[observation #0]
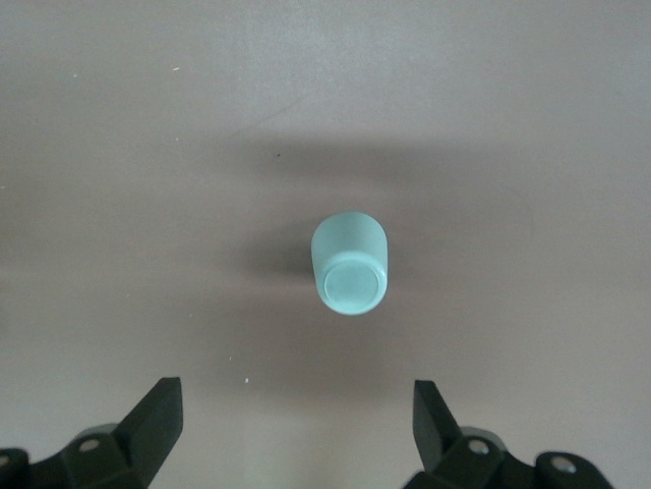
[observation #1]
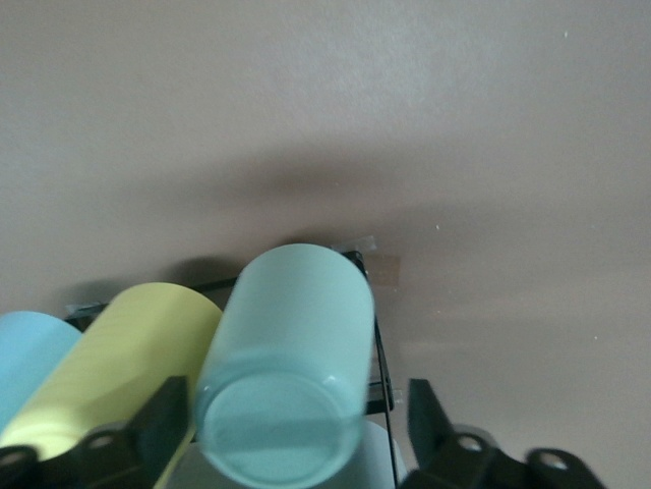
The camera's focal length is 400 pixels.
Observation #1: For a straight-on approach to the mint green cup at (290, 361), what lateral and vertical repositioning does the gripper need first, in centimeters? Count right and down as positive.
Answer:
[-0.2, -2.6]
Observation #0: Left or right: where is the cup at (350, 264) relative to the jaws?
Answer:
right
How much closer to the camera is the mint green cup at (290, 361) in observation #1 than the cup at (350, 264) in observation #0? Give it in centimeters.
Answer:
17.1
